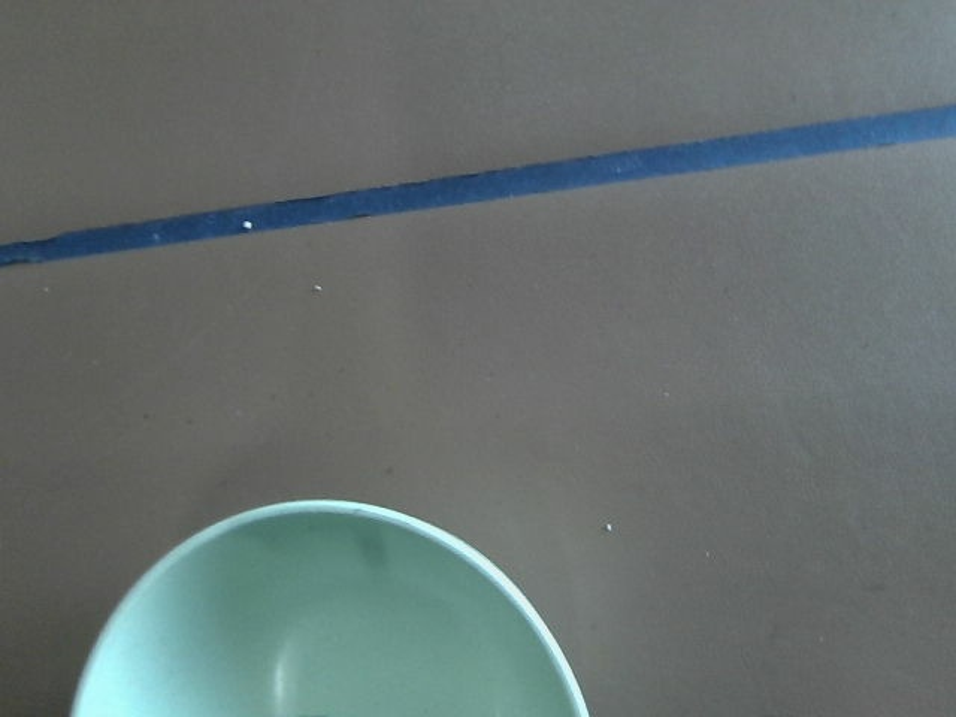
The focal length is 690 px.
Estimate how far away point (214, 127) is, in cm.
24.9
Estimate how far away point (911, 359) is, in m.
0.210
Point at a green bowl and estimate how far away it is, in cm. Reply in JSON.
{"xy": [327, 620], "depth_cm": 21.8}
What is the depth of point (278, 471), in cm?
23.5
